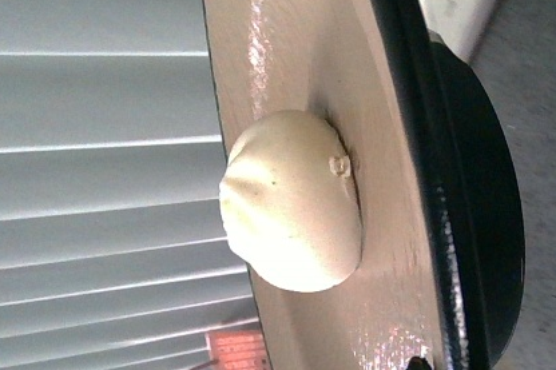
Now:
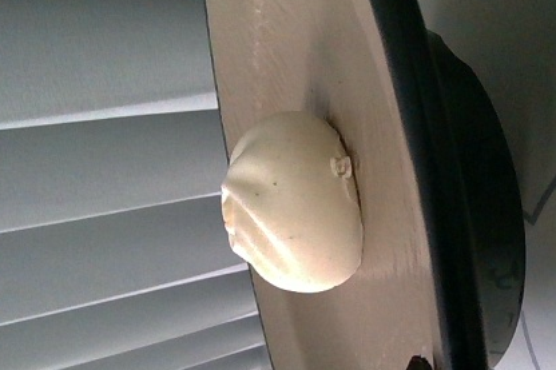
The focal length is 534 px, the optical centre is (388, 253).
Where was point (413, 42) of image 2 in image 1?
on the gripper
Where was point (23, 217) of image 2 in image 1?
[135, 43]
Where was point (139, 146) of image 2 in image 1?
hidden
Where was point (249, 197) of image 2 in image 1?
moved
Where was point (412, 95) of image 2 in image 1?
on the gripper
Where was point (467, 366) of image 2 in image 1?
on the gripper
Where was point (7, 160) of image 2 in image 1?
out of view
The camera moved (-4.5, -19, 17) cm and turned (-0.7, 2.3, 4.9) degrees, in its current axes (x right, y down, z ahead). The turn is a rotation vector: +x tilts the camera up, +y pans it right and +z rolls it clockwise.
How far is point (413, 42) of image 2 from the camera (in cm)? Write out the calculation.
Same point in image 1: it moves with the camera, so can't triangulate
Depth ≈ 6.0 cm
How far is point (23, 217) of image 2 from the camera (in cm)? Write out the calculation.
Same point in image 1: (135, 43)
Lens distortion: small
Corrected for the turn = (135, 43) rotated by (0.7, -2.3, -4.9) degrees = (89, 55)
Shift in y = 55 − 217 = -162 px
Pixels from centre = 55 − 253 = -198 px
Depth = (focal length × move down − pixels from centre × move ahead) / shift = (534 × (-19) − (-198) × 17) / (-162) = (-10146 − (-3366)) / (-162) = -6780 / (-162) = 41.9 cm
